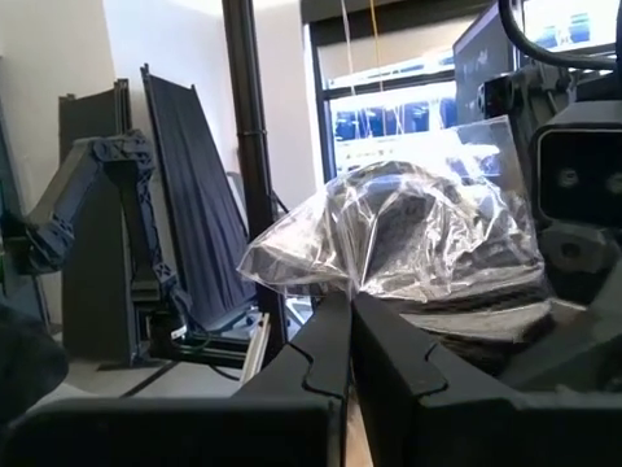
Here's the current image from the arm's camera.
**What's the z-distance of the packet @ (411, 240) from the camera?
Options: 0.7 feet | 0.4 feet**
0.4 feet

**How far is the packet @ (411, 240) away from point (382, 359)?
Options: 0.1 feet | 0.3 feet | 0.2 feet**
0.2 feet

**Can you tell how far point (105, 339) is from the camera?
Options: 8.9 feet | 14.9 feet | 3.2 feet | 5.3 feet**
8.9 feet

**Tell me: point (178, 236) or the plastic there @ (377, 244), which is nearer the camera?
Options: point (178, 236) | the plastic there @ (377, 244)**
the plastic there @ (377, 244)

